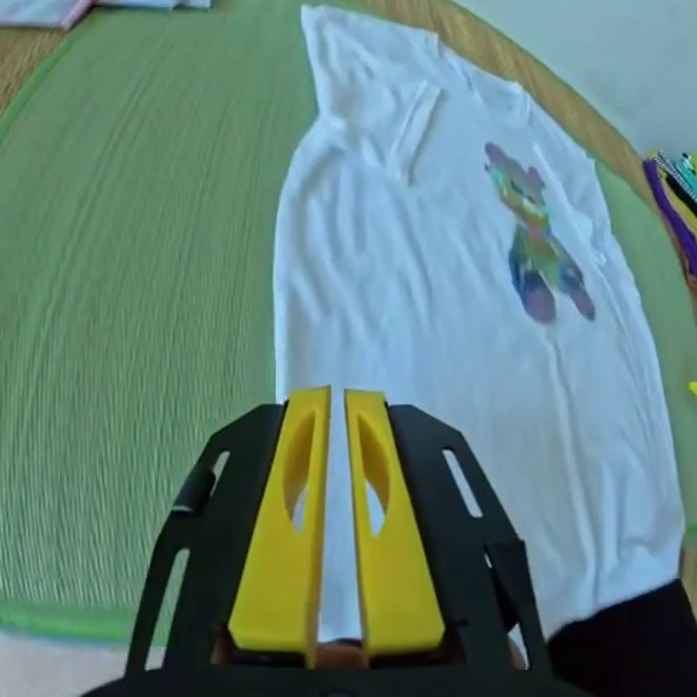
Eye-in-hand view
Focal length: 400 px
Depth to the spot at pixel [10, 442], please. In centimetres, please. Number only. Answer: 16.2
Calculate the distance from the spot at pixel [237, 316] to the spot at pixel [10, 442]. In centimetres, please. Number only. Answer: 15.2
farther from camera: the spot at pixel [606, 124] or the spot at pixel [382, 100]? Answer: spot at pixel [606, 124]
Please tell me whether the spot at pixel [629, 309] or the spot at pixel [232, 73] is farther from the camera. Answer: spot at pixel [629, 309]
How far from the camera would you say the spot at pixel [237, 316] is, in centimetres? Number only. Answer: 24.5
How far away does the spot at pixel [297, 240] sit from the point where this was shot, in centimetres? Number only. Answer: 28.0
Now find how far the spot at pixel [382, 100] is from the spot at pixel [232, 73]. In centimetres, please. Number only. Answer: 15.6
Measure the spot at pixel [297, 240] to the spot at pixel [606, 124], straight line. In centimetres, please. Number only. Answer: 97.4
